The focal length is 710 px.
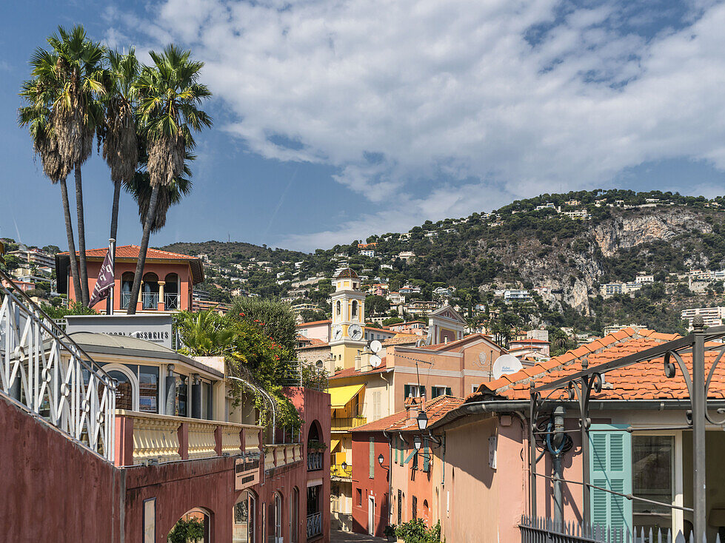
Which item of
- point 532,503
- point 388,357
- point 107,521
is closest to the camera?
point 107,521

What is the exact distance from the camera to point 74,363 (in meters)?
7.20

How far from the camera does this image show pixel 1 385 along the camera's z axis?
5.60m

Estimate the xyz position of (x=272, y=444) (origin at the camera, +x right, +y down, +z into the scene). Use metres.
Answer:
(-2.49, 4.82, 19.69)

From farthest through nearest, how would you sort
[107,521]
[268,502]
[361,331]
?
1. [361,331]
2. [268,502]
3. [107,521]

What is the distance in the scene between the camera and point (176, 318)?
23084 mm

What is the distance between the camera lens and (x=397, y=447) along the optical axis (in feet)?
96.3

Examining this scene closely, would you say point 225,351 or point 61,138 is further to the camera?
point 61,138

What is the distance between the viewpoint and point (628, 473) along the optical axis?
999 centimetres

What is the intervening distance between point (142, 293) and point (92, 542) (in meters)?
37.4

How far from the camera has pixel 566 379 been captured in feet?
29.1

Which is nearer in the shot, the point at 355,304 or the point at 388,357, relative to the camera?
the point at 388,357

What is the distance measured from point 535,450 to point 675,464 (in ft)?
6.66

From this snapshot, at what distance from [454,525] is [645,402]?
7.22 metres

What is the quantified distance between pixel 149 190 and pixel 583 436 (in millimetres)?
27686

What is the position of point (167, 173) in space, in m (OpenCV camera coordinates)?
(-8.05, -4.05, 29.22)

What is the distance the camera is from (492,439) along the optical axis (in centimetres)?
1094

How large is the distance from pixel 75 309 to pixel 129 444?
16344mm

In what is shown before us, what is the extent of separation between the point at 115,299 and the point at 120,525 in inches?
1354

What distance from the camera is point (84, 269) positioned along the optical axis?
28.6m

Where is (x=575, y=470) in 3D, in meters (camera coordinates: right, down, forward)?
(3.02, 2.82, 10.13)

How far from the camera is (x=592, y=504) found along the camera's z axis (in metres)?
10.00
